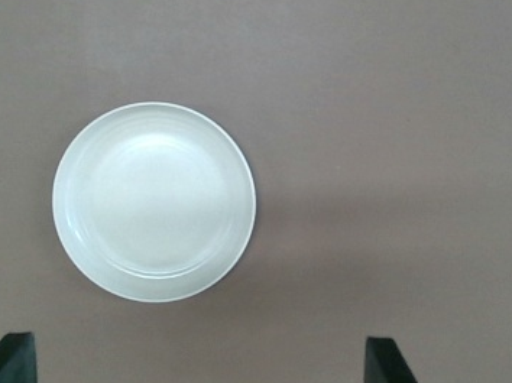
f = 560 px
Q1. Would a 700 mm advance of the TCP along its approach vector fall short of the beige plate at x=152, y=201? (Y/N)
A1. N

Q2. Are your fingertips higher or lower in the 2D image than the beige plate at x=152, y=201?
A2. lower

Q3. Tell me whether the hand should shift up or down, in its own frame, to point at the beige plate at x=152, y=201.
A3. down

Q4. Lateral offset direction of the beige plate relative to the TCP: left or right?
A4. left

